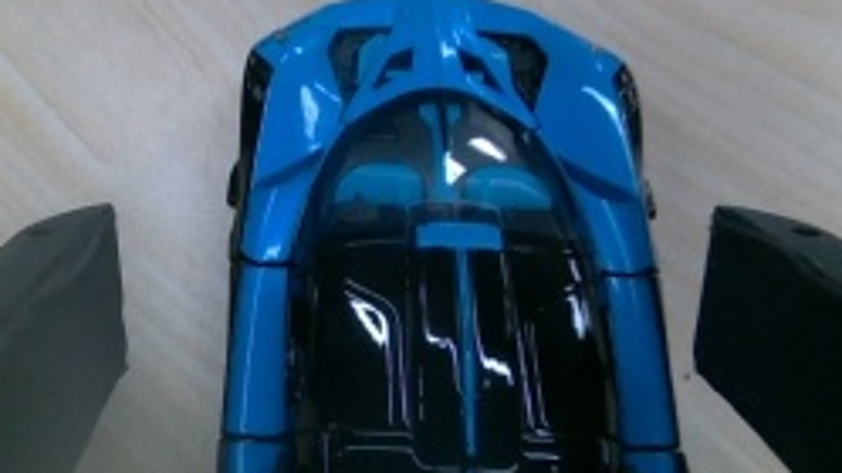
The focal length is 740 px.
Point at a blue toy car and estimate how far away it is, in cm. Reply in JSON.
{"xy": [451, 471], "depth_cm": 7.8}
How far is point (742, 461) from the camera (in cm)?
11.9
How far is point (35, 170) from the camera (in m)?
0.14
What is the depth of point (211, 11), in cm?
16.0
